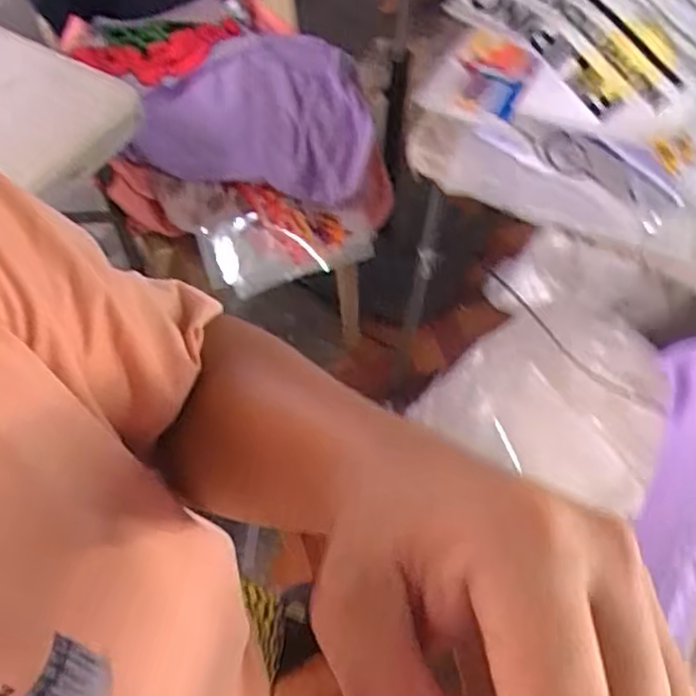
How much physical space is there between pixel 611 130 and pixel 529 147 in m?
0.109

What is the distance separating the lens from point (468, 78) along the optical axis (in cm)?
97.7

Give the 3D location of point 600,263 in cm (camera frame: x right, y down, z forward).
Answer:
(53.8, -18.1, 154.1)

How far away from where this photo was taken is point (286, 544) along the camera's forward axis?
4.863ft

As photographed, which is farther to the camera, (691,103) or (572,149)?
(572,149)

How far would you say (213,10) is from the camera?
4.431ft

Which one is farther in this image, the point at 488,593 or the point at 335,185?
the point at 335,185

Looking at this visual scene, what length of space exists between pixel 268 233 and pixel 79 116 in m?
0.357

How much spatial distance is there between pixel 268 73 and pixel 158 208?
298 millimetres

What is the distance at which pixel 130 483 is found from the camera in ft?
1.032

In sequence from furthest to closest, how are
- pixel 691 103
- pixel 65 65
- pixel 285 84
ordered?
pixel 285 84
pixel 65 65
pixel 691 103

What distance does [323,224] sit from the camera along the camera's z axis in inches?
50.84

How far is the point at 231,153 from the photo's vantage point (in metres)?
1.221

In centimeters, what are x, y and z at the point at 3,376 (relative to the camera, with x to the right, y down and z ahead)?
(-11.8, 1.0, 24.8)

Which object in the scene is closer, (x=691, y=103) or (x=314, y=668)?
(x=691, y=103)

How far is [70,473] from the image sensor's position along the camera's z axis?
0.270 m

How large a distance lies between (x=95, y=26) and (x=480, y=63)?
0.708 meters

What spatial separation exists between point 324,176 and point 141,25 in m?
0.415

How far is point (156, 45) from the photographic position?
1248 millimetres

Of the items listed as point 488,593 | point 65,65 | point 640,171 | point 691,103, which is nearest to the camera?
point 488,593

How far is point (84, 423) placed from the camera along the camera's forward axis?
0.935 feet

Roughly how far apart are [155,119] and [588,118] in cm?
73.6

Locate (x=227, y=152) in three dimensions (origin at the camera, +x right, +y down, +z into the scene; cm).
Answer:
(-20.4, -33.1, 122.1)
